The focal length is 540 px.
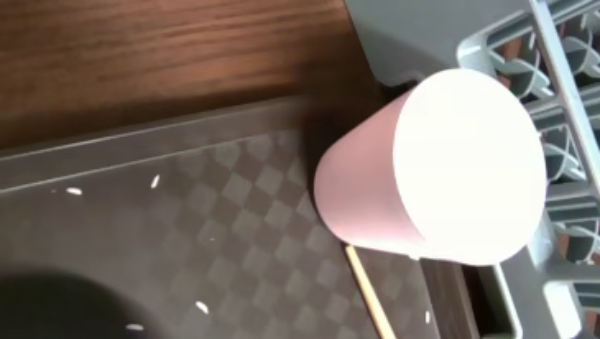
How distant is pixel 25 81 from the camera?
222 mm

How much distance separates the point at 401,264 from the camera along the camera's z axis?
288 millimetres

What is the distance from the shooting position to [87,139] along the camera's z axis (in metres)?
0.221

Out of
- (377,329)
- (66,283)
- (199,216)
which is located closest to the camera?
(66,283)

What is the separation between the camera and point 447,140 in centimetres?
20.8

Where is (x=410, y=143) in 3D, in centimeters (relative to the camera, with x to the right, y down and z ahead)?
(4.0, -0.9, 19.8)

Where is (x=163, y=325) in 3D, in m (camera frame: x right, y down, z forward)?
(-0.060, 0.068, 0.228)

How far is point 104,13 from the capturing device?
0.242 meters

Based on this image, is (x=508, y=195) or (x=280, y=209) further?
(x=280, y=209)

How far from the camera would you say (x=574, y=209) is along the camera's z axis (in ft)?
0.781

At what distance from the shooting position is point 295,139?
0.889ft

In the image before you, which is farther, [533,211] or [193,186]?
[193,186]

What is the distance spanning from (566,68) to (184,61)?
0.165 meters

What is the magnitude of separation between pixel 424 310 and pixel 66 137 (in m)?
0.201

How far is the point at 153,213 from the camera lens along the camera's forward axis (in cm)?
23.4

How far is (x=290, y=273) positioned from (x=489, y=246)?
3.74 inches

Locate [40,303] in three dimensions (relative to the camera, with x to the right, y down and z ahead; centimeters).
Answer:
(-10.6, 5.4, 20.8)

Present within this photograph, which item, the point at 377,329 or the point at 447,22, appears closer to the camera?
the point at 447,22

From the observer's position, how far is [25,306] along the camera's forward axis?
20.6cm

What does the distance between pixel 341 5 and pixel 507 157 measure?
131 millimetres

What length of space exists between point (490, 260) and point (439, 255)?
0.066 feet

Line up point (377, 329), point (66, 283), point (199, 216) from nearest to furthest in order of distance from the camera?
1. point (66, 283)
2. point (199, 216)
3. point (377, 329)

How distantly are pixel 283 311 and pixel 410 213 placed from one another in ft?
0.307
